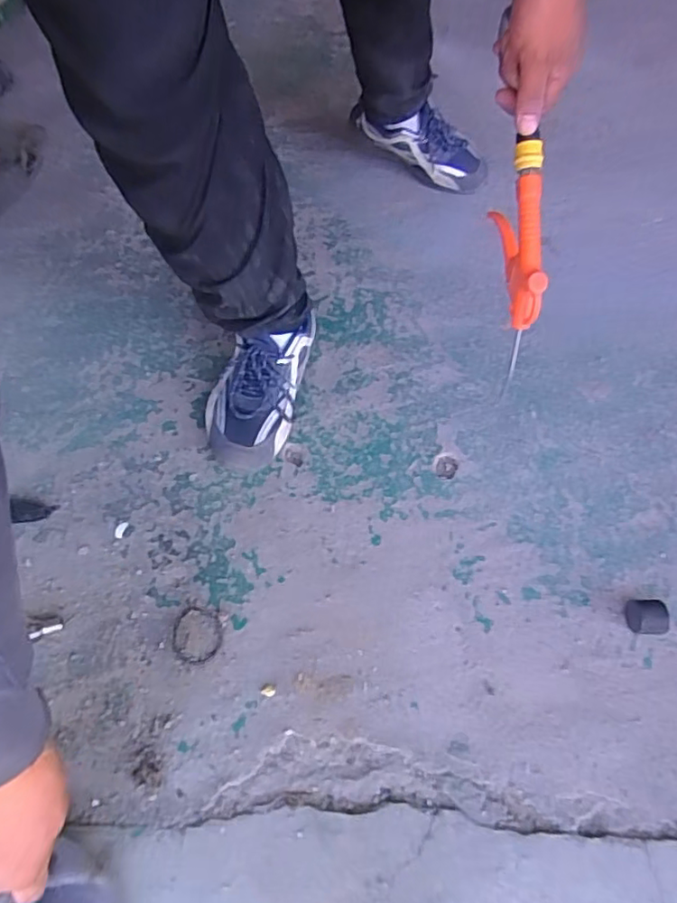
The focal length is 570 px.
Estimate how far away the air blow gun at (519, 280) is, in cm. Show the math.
Opposite edges: (537, 131), (500, 396)
Physical size ~ 27.2 cm
Size in pixels = sqrt((537 - 500)**2 + (396 - 131)**2) = 268 px
Distance from the camera = focal length * physical size / size in pixels = 570 * 27.2 / 268 = 57.9 cm
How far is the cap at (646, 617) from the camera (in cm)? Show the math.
Opposite edges: (623, 615), (669, 615)
Physical size ~ 4.8 cm
Size in pixels = 669 - 623 = 46 px
Distance from the camera = focal length * physical size / size in pixels = 570 * 4.8 / 46 = 59.5 cm
